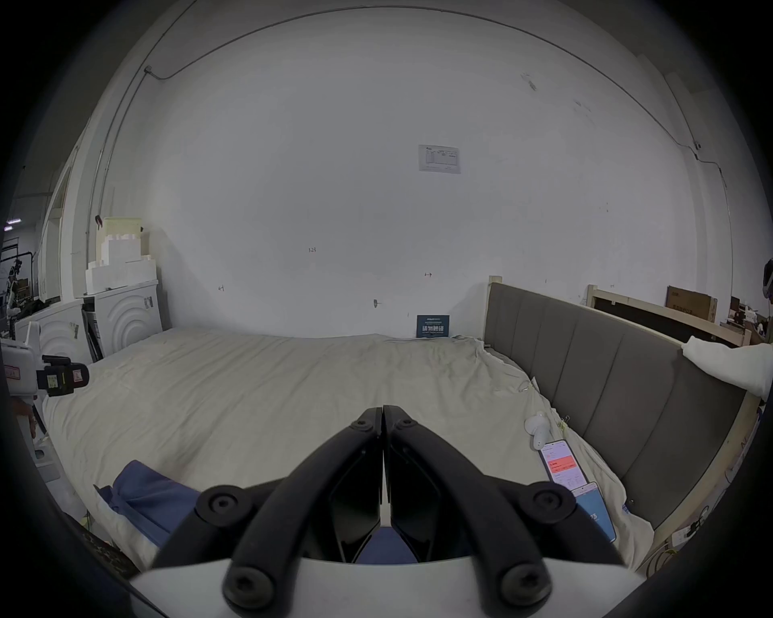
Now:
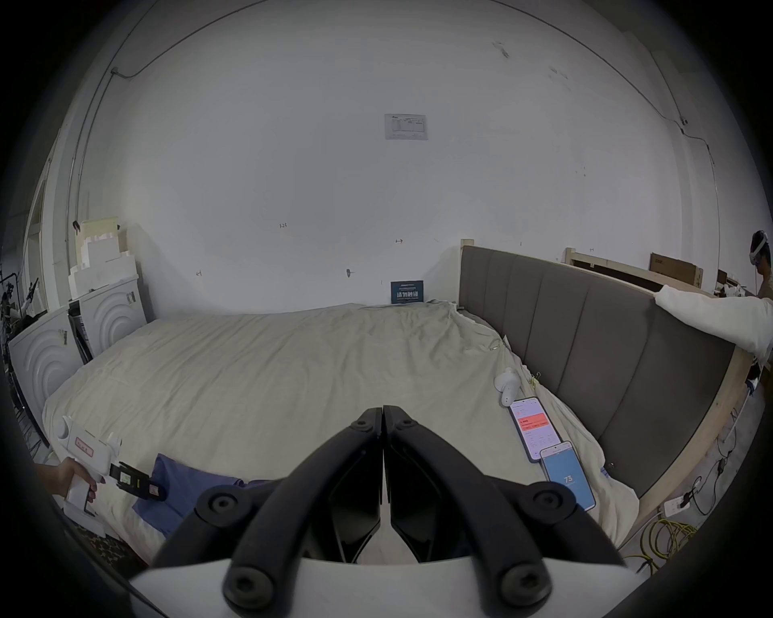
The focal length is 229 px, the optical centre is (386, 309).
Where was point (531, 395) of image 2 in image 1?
[560, 438]
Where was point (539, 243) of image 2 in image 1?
[563, 280]
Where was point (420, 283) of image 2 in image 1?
[446, 317]
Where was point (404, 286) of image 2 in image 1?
[430, 320]
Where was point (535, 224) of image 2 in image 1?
[560, 262]
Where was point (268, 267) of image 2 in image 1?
[294, 290]
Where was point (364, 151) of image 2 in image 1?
[398, 182]
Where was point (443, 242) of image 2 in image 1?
[471, 278]
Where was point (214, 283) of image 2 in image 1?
[237, 299]
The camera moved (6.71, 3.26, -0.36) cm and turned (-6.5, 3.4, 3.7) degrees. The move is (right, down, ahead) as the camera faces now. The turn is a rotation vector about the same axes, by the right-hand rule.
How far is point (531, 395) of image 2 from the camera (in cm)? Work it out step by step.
Match in image 1: (560, 438)
Lens distortion: too large to triangulate
Depth ≈ 44.7 cm
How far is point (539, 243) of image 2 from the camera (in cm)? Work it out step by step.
Match in image 1: (563, 280)
Lens distortion: too large to triangulate
Depth ≈ 118.3 cm
